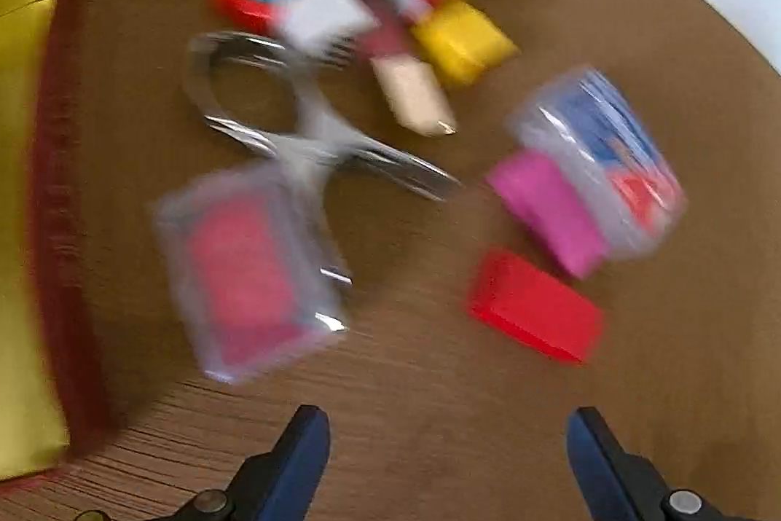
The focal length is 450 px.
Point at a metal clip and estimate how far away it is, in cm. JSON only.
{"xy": [280, 114], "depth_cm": 16.0}
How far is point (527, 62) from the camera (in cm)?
21.7
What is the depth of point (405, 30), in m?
0.189
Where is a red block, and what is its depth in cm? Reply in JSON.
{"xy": [535, 308], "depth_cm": 18.4}
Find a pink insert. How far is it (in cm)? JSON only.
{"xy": [248, 264], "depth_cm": 14.9}
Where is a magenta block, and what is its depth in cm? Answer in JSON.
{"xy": [550, 210], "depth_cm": 19.9}
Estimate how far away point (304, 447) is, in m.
0.089
